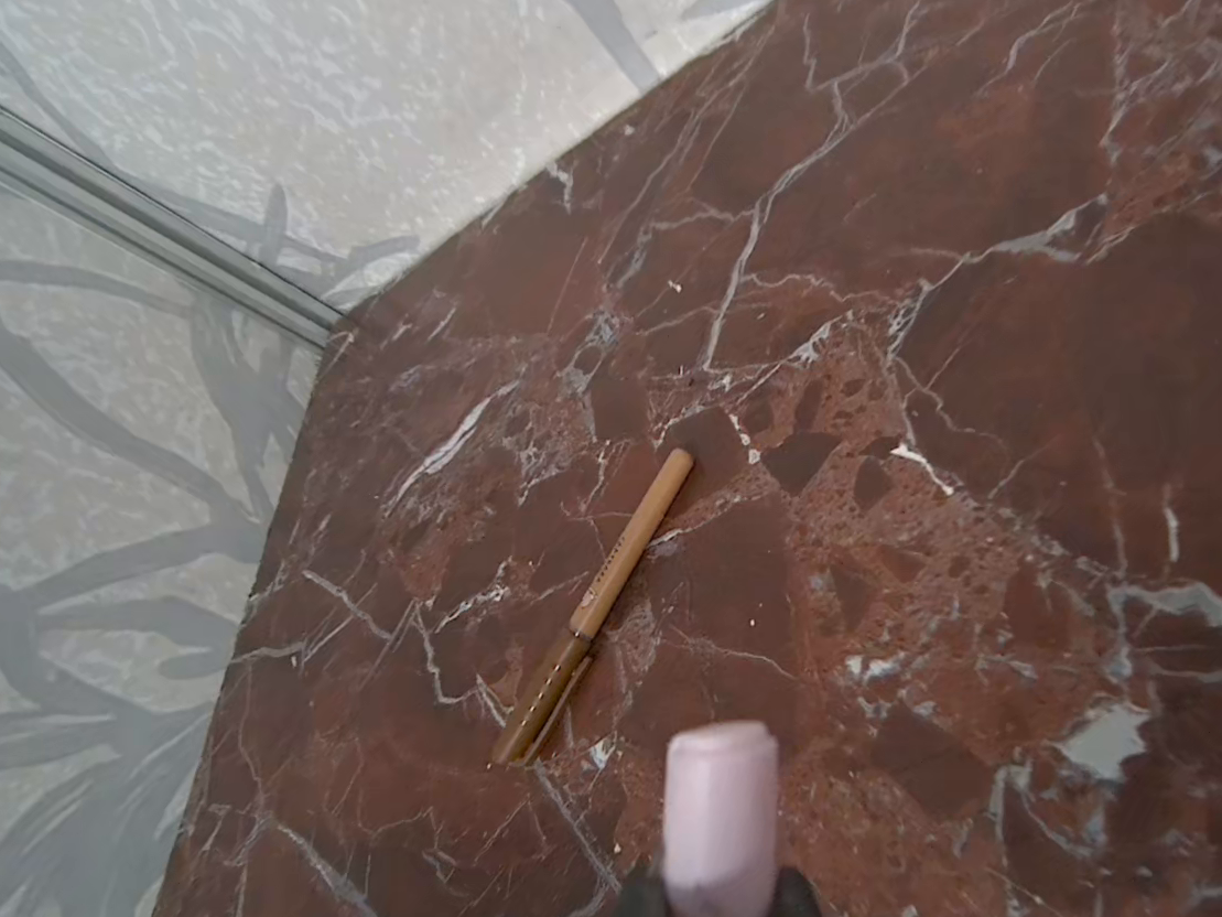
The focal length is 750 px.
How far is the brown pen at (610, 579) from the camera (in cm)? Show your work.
Physical size ≈ 13.8 cm
Edge pixels: (501, 763), (687, 453)
Size in pixels = √((687 - 501)² + (763 - 453)²) = 362 px
Distance from the camera = focal length · physical size / size in pixels = 750 · 13.8 / 362 = 28.6 cm
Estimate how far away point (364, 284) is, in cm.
65.8
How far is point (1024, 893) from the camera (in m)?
0.182
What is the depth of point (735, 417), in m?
0.304
